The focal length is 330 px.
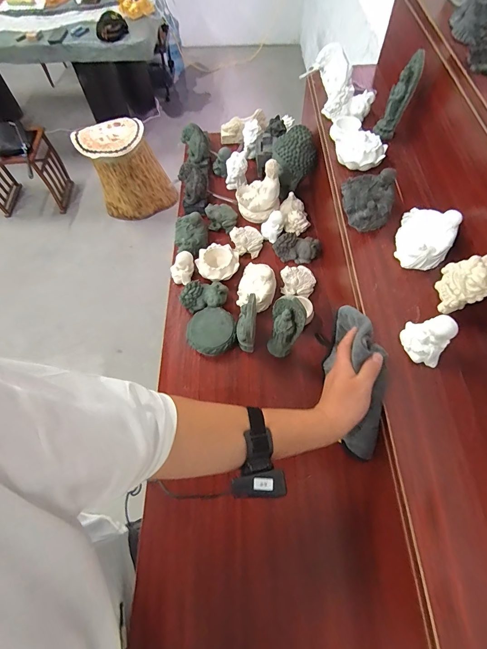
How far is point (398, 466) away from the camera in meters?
0.467

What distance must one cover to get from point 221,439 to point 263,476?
0.071 metres

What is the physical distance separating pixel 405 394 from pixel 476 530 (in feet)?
0.598

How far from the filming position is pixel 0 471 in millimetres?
224

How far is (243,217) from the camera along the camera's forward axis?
0.938m

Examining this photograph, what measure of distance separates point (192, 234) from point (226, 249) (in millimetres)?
102

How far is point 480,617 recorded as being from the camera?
1.224 feet

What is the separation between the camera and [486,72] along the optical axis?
57.3 cm

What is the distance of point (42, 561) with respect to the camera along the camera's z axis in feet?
0.848

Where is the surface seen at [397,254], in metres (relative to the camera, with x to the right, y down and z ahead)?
(0.290, -0.132, 0.615)

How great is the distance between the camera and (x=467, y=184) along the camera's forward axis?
688 millimetres

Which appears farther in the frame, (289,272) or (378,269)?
(289,272)

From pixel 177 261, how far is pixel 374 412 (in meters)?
0.564

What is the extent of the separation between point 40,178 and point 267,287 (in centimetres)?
238.4

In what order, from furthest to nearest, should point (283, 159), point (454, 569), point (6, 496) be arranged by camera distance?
point (283, 159) → point (454, 569) → point (6, 496)

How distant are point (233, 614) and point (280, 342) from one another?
472 mm

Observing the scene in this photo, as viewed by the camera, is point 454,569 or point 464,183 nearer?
point 454,569

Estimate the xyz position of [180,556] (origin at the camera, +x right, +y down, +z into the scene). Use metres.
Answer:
(-0.109, 0.404, 0.569)

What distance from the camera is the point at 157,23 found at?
2018 millimetres

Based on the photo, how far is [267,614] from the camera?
1.692 ft

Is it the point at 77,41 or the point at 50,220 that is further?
the point at 50,220

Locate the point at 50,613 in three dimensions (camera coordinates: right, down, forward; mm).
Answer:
(-159, 238, 268)

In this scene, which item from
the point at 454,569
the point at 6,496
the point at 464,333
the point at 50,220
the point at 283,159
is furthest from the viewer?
the point at 50,220
